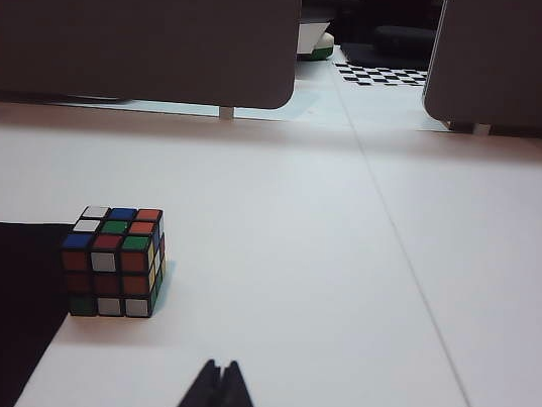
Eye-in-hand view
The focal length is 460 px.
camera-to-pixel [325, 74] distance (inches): 41.6
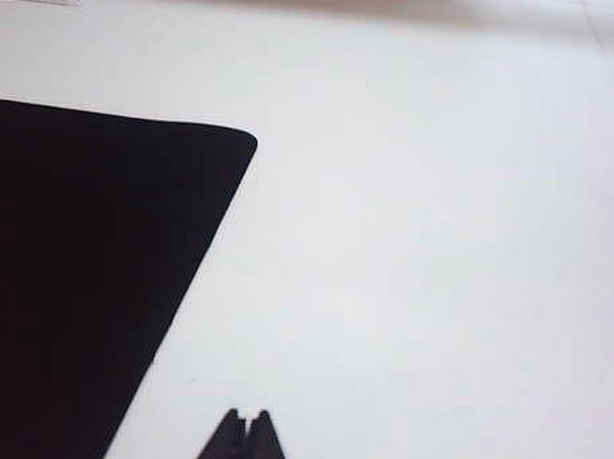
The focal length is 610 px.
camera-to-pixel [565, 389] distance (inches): 11.1
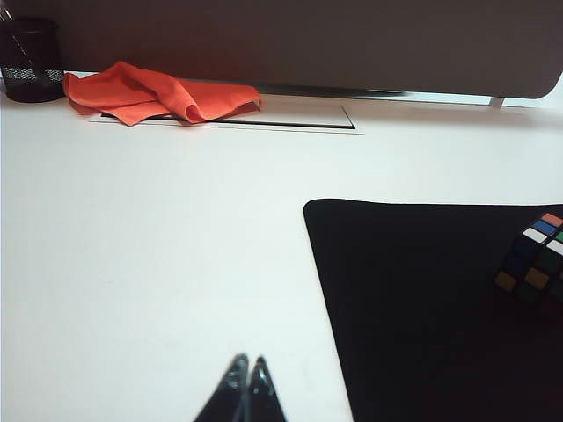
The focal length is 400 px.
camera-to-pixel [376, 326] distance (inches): 12.2
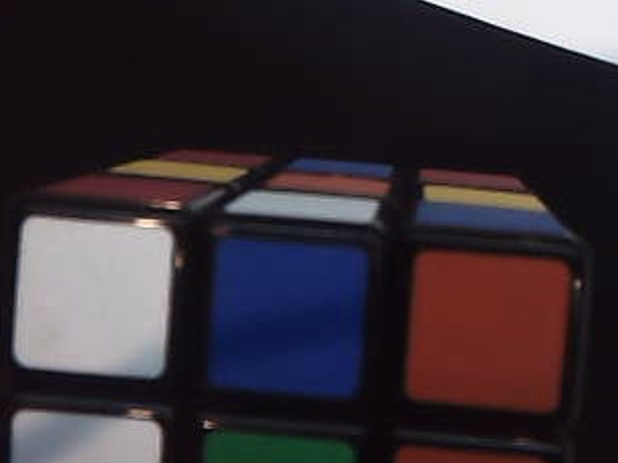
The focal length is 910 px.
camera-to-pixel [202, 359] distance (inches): 3.7
